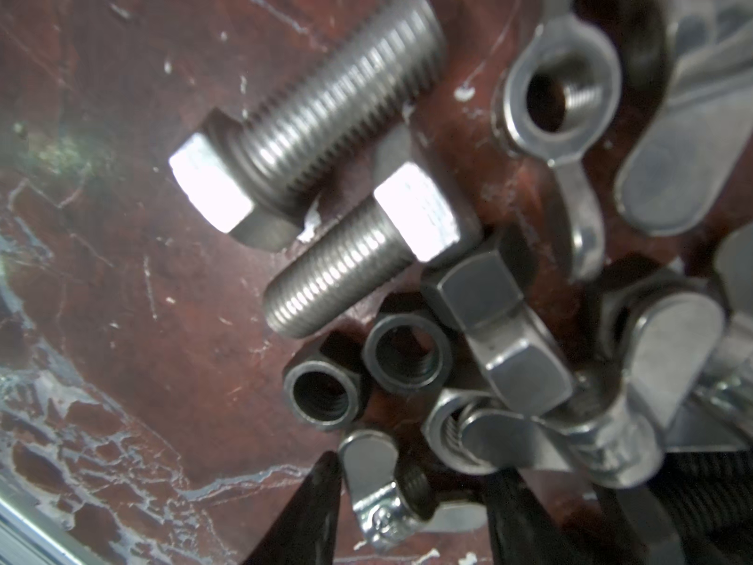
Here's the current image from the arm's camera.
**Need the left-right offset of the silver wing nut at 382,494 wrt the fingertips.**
0.008 m left

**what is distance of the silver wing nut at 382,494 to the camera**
0.084 m

